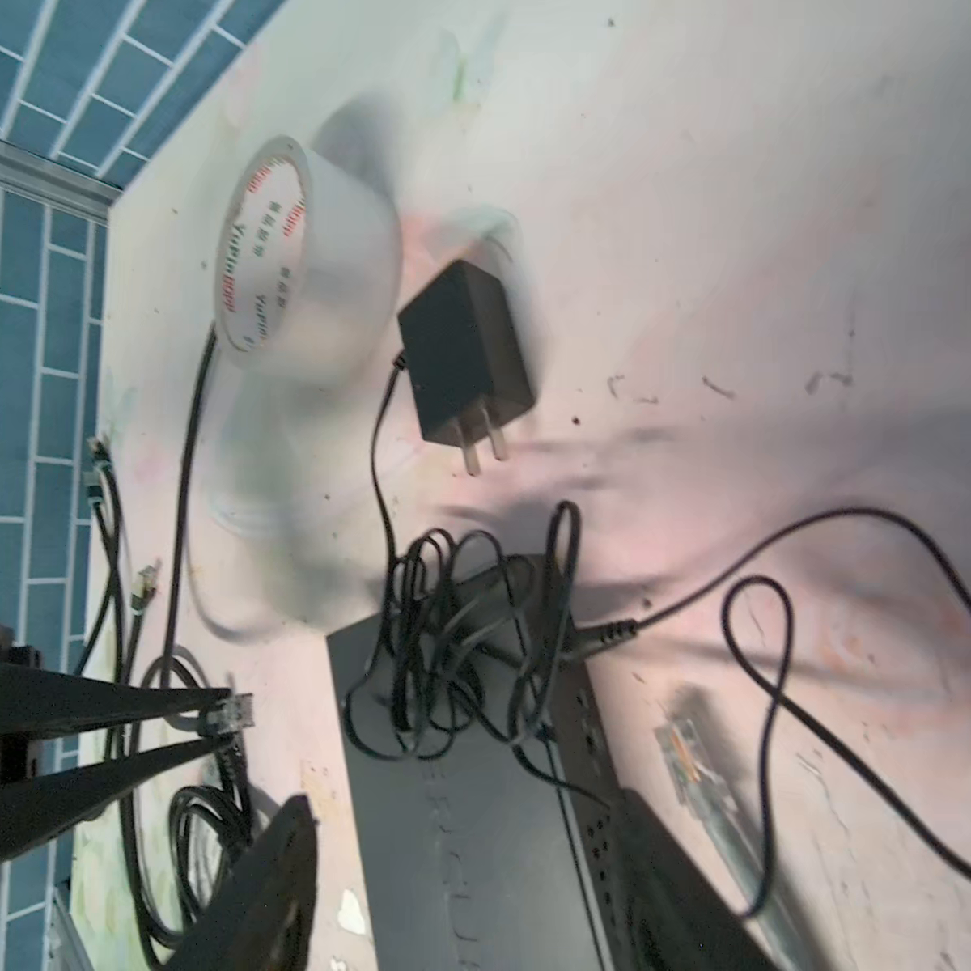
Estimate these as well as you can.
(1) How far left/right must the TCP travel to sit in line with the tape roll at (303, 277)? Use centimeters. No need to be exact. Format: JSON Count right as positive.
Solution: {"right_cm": -6}
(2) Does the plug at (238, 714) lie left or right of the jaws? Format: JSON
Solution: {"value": "left"}
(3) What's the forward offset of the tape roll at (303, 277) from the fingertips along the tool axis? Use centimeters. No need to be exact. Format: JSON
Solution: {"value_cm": 17}
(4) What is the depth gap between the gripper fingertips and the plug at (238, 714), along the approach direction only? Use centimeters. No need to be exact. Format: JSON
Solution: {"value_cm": 10}
